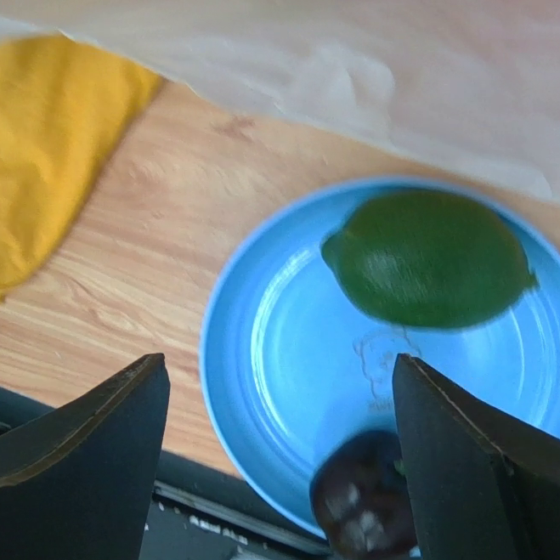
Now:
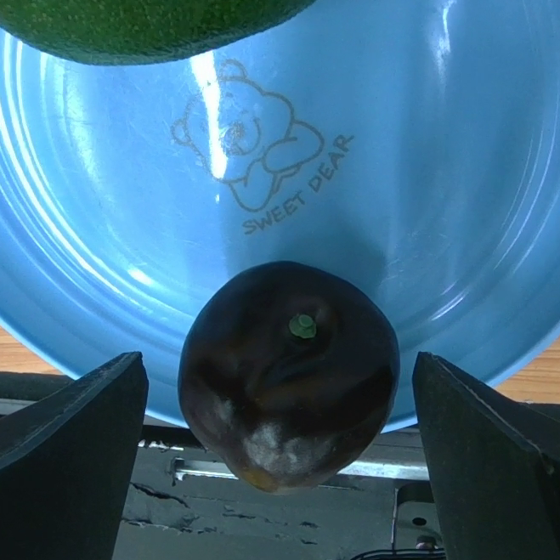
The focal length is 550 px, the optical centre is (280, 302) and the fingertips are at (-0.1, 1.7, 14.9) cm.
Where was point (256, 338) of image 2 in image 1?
[377, 464]
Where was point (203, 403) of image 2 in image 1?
[338, 489]
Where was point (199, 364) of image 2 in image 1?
[339, 469]
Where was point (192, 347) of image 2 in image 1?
[335, 460]
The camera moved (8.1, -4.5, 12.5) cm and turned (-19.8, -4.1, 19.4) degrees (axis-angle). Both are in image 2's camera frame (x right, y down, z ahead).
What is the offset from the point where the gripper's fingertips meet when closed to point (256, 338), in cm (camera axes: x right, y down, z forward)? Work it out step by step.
In image 1: (377, 464)
Lens distortion: small
Without the rotation = (377, 464) rotated by (19.8, 4.1, -19.4) degrees = (431, 227)
Parallax in x = 431 - 256 = 175 px
Pixels from centre = 431 - 280 = 151 px
Depth = (focal length * move right - pixels from centre * move ahead) / parallax = (550 * 8.1 - 151 * 12.5) / 175 = (4455 - 1887.5) / 175 = 2567.5 / 175 = 14.7 cm
Right of the camera = (x - centre x) * depth / focal length = (256 - 280) * 14.7 / 550 = -0.6 cm
Down from the camera = (y - centre y) * depth / focal length = (338 - 302) * 14.7 / 550 = 1.0 cm
Offset = (right, down, depth) - fingertips = (-0.6, 1.0, 14.7) - (-0.1, 1.7, 14.9) = (-0.5, -0.7, -0.2) cm
Would closing now pinch that exact spot? yes
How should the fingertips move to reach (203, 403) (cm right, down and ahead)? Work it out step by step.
In image 1: (338, 489)
Lens distortion: small
Without the rotation = (338, 489) rotated by (19.8, 4.1, -19.4) degrees = (400, 262)
Parallax in x = 400 - 203 = 197 px
Pixels from centre = 400 - 280 = 120 px
Depth = (focal length * move right - pixels from centre * move ahead) / parallax = (550 * 8.1 - 120 * 12.5) / 197 = (4455 - 1500) / 197 = 2955 / 197 = 15.0 cm
Right of the camera = (x - centre x) * depth / focal length = (203 - 280) * 15.0 / 550 = -2.1 cm
Down from the camera = (y - centre y) * depth / focal length = (403 - 302) * 15.0 / 550 = 2.8 cm
Offset = (right, down, depth) - fingertips = (-2.1, 2.8, 15.0) - (-0.1, 1.7, 14.9) = (-2.0, 1.1, 0.1) cm
Would closing now pinch that exact spot? maybe
